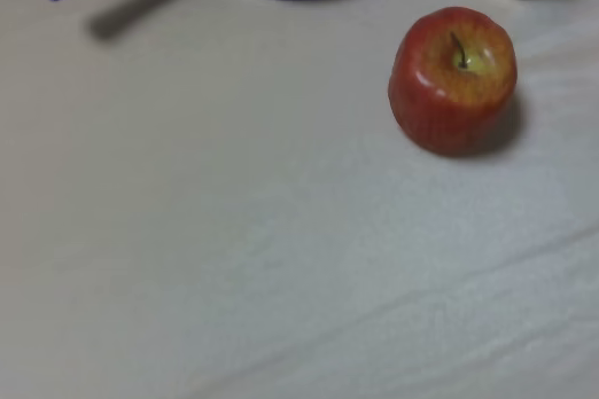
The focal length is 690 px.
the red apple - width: 7 centimetres
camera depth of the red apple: 38 centimetres
